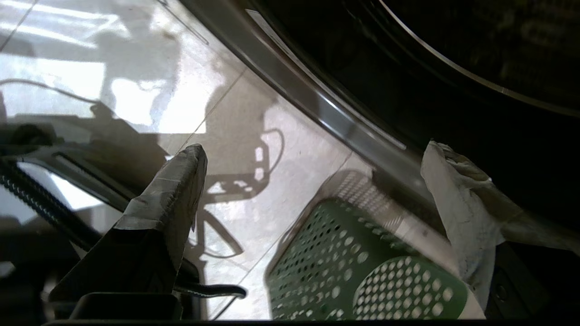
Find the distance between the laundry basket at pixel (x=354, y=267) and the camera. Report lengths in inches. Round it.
The camera is 20 inches from the laundry basket at pixel (x=354, y=267).

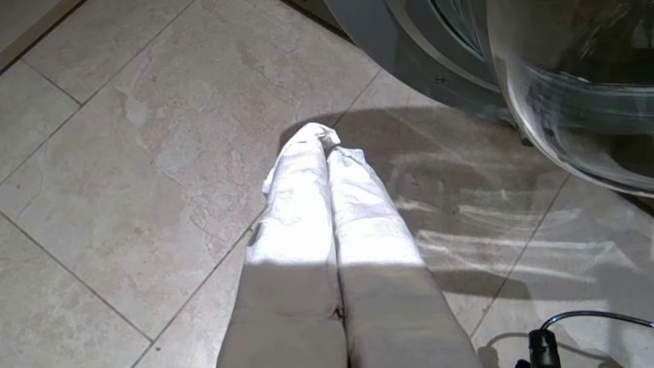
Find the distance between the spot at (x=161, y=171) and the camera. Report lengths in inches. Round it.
The camera is 33 inches from the spot at (x=161, y=171).

